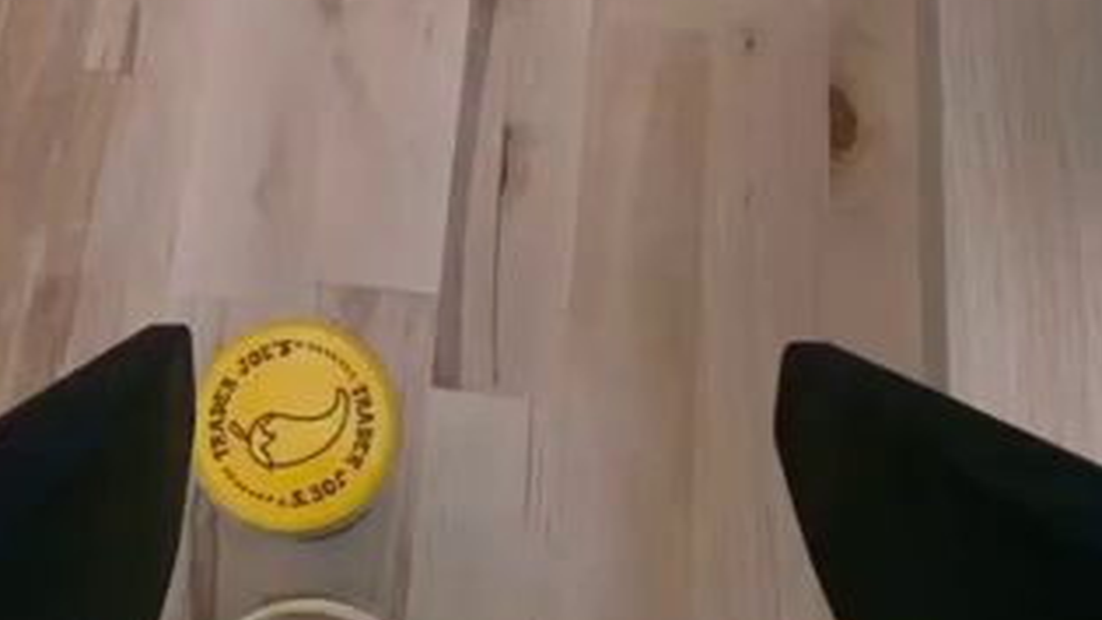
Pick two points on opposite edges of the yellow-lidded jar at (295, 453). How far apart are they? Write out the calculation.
True size ≈ 4.8 cm
Edges: (295, 320), (295, 534)
Size in the image = 534 - 320 = 214 px
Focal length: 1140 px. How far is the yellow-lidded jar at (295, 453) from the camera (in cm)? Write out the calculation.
Distance from the camera = focal length · true size / size in the image = 1140 · 4.8 / 214 = 25.6 cm
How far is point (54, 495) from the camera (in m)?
0.07
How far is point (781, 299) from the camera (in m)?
0.38
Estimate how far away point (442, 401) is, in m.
0.37
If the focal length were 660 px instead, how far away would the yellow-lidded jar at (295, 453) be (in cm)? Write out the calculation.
Distance from the camera = focal length · true size / size in the image = 660 · 4.8 / 214 = 14.8 cm
